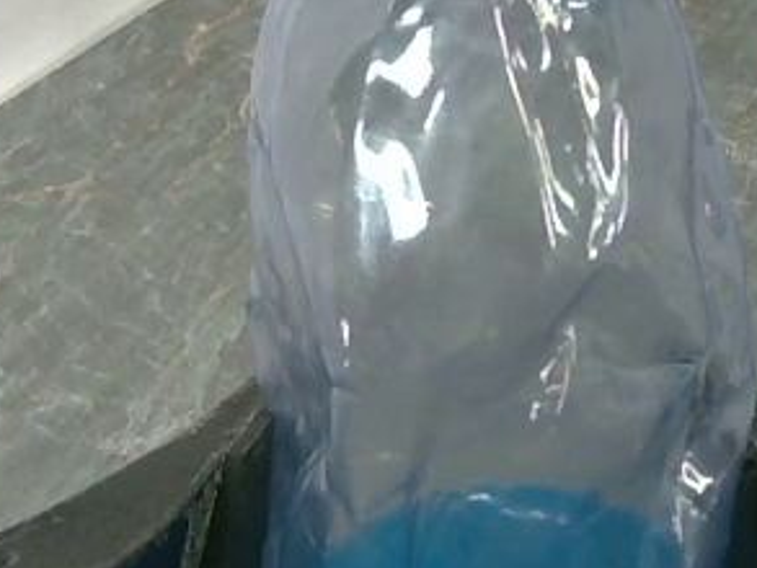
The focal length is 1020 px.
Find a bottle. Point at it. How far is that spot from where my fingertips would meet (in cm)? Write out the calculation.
Where the fingertips would meet: at (502, 372), depth ~ 14.9 cm
Bottle: at (502, 308), depth ~ 7.9 cm
Ahead = object depth - fingertip depth = 7.9 - 14.9 = -7.0 cm
Right of the fingertips ~ 0.1 cm
Down from the fingertips ~ -1.4 cm
Total distance = sqrt(ahead**2 + right**2 + down**2) = sqrt((-7.0)**2 + 0.1**2 + (-1.4)**2) = 7.1 cm
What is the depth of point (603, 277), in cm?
8.1
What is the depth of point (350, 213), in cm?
8.1
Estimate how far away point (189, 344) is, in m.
0.53
